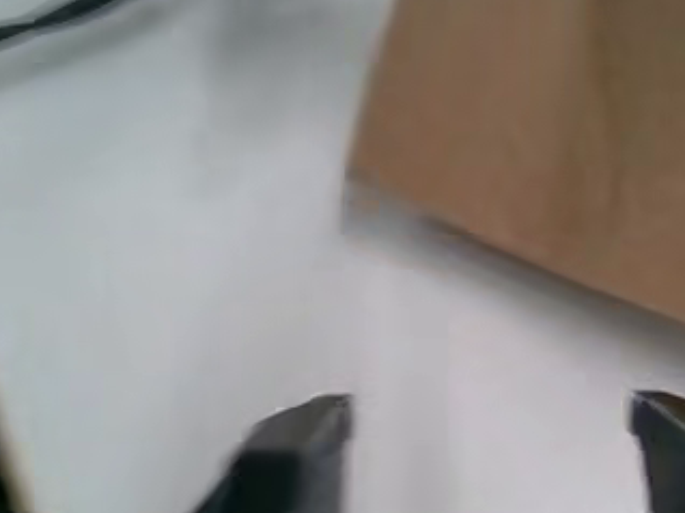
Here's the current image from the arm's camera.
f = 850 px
> Estimate depth: pixel [593, 52]. Answer in inches.
8.3 inches.
> Estimate depth: pixel [647, 201]. Answer in inches.
8.0 inches.
> Estimate depth: pixel [332, 427]. Answer in inches.
3.6 inches.
> Estimate depth: pixel [416, 257]. Answer in inches.
10.3 inches.
> Estimate depth: pixel [481, 76]. Answer in inches.
9.0 inches.
> Estimate depth: pixel [350, 264]. Answer in inches.
10.5 inches.
> What's the distance from my viewpoint to pixel [322, 210], in inches?
11.1 inches.
> I need the actual distance from pixel [416, 257] to pixel [332, 427], not the on-screen one. Answer in inches.
6.9 inches.
